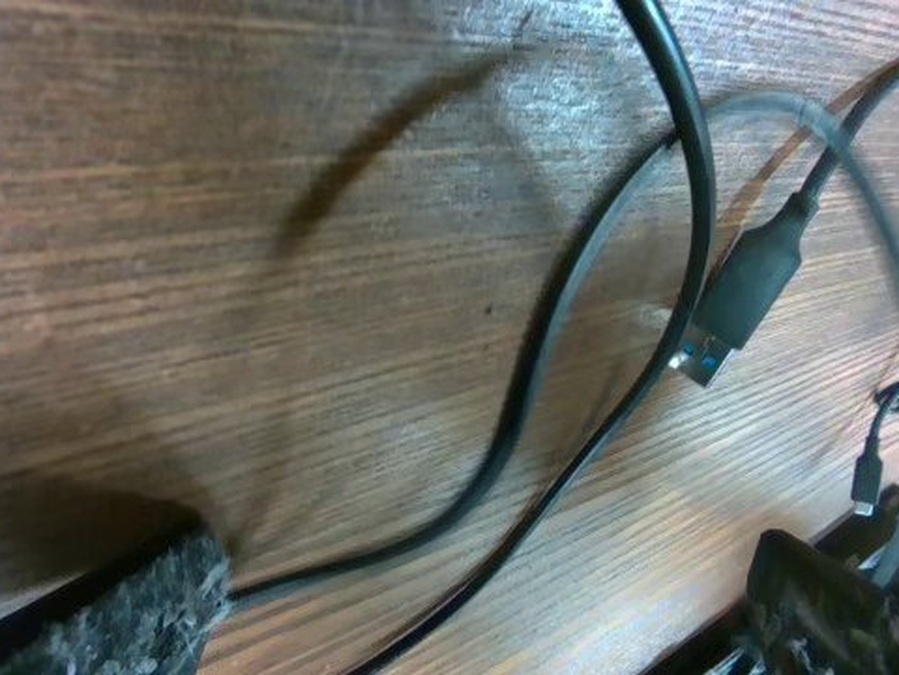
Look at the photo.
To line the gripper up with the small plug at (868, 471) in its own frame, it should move 18.0 cm right and 11.1 cm down.
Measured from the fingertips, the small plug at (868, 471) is 26.5 cm away.
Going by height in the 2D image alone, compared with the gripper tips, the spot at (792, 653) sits lower.
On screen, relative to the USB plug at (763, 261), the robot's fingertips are lower.
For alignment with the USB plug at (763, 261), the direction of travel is right.
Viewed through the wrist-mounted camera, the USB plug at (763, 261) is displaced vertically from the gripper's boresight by 2.7 cm up.
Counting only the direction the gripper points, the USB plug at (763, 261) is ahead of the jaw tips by 6.2 cm.
